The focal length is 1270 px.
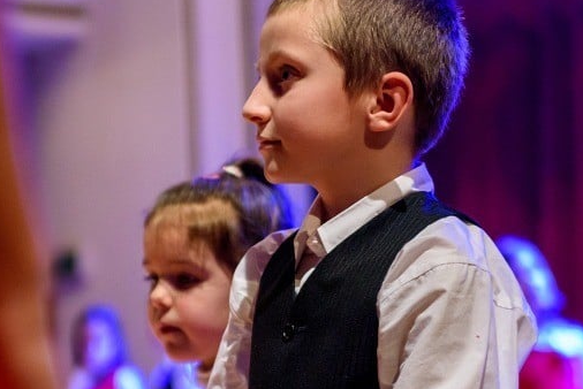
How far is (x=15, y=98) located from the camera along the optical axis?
456 millimetres

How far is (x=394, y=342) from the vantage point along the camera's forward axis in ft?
5.31

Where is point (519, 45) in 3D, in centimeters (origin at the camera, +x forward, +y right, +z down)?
(708, 126, -83)

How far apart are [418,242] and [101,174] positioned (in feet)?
22.9

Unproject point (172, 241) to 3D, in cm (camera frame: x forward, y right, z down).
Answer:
(233, -22, 9)

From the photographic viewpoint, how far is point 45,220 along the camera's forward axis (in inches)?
19.2

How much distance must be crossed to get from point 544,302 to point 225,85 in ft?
9.81

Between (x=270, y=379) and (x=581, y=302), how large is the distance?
528cm

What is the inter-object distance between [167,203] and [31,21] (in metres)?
6.39

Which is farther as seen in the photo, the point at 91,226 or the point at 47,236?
the point at 91,226

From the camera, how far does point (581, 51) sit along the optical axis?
22.0 feet

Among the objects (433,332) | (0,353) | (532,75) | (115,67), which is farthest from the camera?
(115,67)

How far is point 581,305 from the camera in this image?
6749 millimetres

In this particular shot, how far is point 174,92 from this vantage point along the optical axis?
305 inches

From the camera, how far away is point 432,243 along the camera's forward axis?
164 cm

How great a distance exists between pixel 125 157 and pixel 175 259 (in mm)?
5991

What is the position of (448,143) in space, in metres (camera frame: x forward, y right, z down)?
(7.47, 0.92, -0.30)

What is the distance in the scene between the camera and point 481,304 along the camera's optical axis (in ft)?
5.25

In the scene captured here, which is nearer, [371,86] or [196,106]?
[371,86]

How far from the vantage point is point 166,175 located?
788cm

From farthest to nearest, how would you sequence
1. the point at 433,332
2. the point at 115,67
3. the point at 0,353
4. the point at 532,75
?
the point at 115,67 > the point at 532,75 > the point at 433,332 > the point at 0,353

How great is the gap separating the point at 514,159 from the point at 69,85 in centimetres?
332
